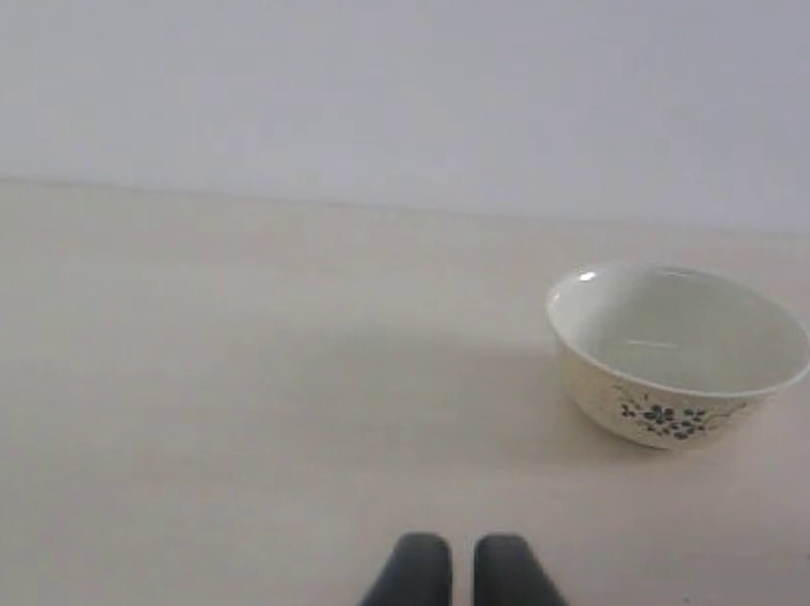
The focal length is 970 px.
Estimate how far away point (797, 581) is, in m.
0.40
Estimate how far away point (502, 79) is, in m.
0.64
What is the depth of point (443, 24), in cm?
62.1
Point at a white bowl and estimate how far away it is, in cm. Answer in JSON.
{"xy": [680, 354], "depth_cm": 51.8}
